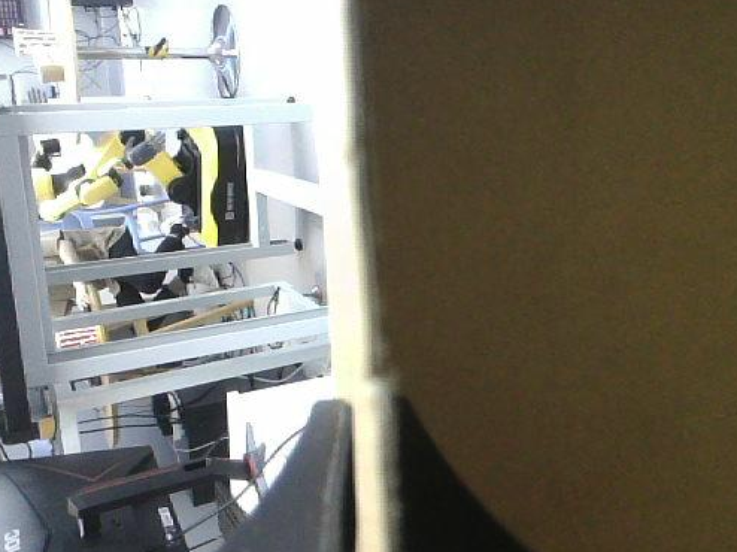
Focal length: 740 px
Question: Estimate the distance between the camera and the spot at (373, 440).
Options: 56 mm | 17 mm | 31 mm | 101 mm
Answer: 101 mm

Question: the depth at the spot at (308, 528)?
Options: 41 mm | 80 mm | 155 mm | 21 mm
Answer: 80 mm

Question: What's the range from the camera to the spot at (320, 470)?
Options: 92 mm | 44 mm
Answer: 92 mm

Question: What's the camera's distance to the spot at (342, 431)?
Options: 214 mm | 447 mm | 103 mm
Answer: 103 mm

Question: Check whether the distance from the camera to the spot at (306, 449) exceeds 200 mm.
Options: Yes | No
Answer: No

